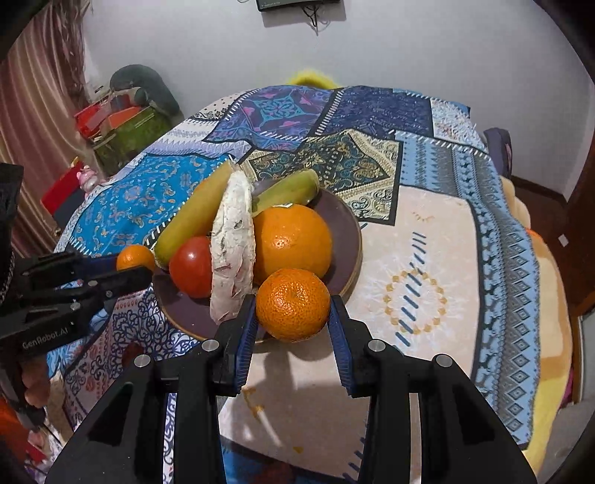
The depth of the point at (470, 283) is 15 centimetres.
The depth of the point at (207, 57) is 93 centimetres.
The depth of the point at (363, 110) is 36 centimetres.
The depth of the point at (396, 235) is 20 centimetres.
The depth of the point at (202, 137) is 40 centimetres.
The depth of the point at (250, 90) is 47 centimetres.
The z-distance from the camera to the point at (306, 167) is 29 centimetres.
